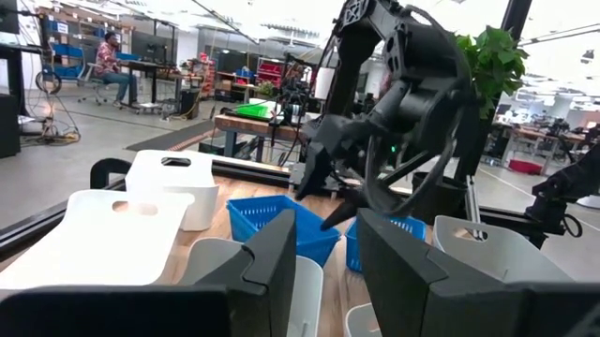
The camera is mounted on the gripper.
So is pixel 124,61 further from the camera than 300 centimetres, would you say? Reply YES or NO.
YES.

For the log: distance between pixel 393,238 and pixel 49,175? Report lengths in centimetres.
Just about 318.1 centimetres.

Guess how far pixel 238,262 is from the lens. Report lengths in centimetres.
The camera is 6.6 centimetres from pixel 238,262.

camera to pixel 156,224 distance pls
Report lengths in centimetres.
It's 40.9 centimetres away.

